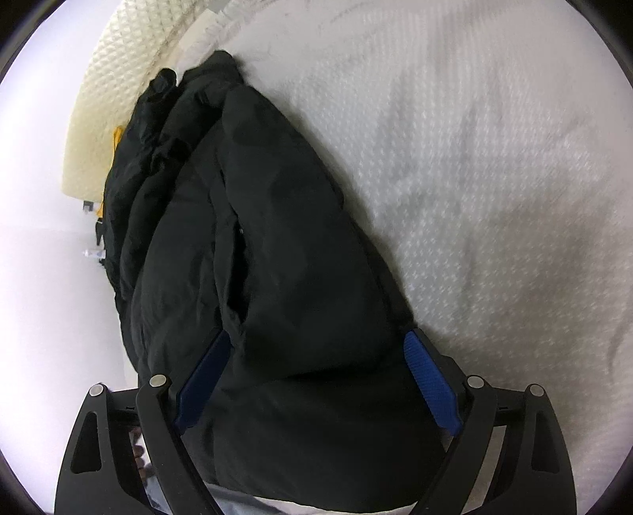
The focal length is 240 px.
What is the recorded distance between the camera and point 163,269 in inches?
8.56

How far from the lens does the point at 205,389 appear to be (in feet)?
0.261

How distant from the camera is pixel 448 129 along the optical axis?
0.100 meters

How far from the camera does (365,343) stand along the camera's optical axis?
0.355 feet

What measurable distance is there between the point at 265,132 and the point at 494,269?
165 mm

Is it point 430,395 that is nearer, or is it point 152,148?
point 430,395

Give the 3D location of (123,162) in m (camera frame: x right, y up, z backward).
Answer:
(-0.287, 0.153, -0.256)

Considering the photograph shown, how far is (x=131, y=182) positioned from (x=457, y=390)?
1.242ft

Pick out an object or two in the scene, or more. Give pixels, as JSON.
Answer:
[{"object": "cream quilted pillow", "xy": [118, 79]}]

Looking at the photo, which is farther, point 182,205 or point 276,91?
point 182,205

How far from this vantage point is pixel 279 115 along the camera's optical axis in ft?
0.521

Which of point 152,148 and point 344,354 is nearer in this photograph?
point 344,354

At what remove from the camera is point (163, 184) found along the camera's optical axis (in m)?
0.247

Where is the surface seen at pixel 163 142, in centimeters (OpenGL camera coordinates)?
(-17.0, 13.8, -21.0)

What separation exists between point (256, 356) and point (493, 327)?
11.8 centimetres

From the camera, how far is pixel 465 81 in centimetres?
9.0

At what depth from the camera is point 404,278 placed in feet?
0.378

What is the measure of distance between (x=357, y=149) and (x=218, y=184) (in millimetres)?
117
